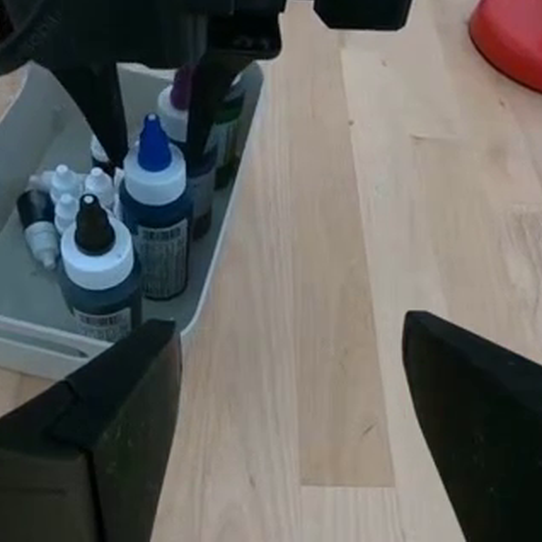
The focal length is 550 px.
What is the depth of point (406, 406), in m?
0.29
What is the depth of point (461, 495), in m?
0.08
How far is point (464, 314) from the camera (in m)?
0.33
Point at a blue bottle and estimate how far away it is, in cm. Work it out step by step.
Location: (157, 201)
Opposite edges: (121, 210), (192, 203)
Size in the image = sqrt((192 - 121)**2 + (210 - 203)**2) = 71 px
Physical size ~ 3.2 cm
Depth = focal length * physical size / size in the image = 550 * 3.2 / 71 = 24.8 cm
